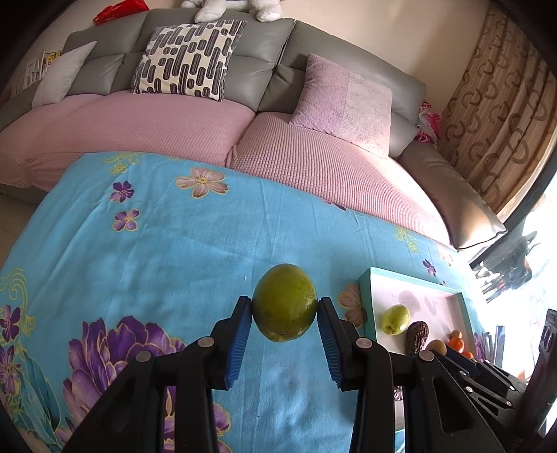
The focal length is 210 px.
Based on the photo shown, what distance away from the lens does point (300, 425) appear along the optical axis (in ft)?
0.528

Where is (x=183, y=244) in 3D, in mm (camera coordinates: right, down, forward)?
(-124, -2, 248)

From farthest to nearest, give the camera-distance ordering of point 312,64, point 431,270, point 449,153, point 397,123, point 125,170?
point 449,153 > point 397,123 > point 312,64 > point 431,270 > point 125,170

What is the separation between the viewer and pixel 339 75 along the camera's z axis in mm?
610

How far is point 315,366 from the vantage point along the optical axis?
0.688ft

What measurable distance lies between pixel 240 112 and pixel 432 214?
0.764m

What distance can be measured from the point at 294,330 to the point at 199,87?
80.8 centimetres

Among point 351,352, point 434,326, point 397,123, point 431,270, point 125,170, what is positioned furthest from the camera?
point 397,123

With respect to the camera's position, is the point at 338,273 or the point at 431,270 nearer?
the point at 338,273

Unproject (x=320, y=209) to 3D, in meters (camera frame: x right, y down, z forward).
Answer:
(0.069, -0.066, 0.381)

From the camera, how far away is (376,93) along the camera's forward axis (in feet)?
2.109

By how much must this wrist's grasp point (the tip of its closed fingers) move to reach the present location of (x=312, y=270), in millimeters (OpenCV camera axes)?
(42, -1, 164)

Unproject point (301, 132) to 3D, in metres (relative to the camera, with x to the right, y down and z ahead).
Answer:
(0.060, -0.360, 0.609)

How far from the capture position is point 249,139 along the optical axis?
527mm

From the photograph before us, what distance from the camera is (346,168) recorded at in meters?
0.527

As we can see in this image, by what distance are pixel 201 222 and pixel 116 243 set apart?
122 mm

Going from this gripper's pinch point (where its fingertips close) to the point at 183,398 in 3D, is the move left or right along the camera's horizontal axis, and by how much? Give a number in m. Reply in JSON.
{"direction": "left", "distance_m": 0.028}

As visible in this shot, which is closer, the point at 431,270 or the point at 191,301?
the point at 191,301

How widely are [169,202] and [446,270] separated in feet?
2.025

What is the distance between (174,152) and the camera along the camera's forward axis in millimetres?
388

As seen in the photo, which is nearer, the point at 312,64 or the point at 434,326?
the point at 434,326

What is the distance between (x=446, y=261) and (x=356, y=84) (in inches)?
27.98

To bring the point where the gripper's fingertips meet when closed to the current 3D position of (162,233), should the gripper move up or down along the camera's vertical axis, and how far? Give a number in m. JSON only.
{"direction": "up", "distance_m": 0.051}

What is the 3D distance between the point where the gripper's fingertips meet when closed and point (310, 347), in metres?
0.127

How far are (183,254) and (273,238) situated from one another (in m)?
0.126

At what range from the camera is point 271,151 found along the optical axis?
0.479 metres

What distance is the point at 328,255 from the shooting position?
322 millimetres
